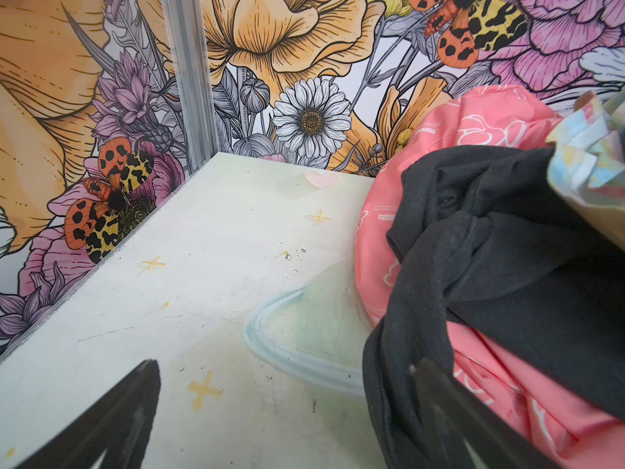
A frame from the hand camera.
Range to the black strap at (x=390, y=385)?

134 millimeters

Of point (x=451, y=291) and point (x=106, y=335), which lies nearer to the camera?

point (x=451, y=291)

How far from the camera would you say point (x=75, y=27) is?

225 millimeters

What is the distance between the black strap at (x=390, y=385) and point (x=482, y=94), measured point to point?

276 millimeters

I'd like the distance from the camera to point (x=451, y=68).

360 millimeters

